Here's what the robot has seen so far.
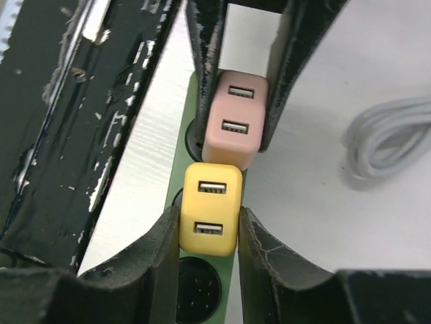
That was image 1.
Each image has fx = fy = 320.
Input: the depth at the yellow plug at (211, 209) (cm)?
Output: 13.4
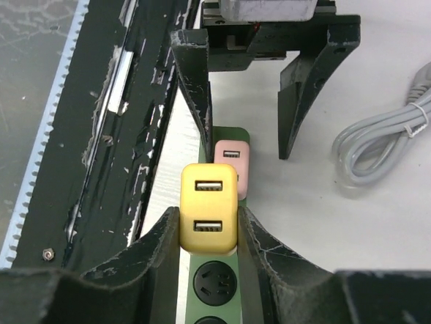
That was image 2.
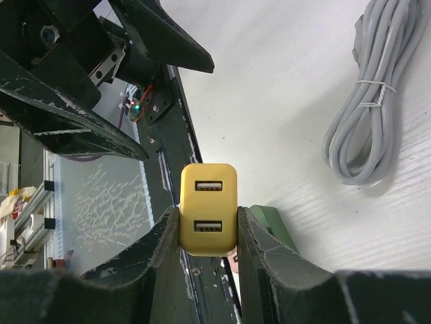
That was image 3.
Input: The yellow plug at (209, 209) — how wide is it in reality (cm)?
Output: 2.4
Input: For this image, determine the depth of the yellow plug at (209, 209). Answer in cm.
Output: 13.5
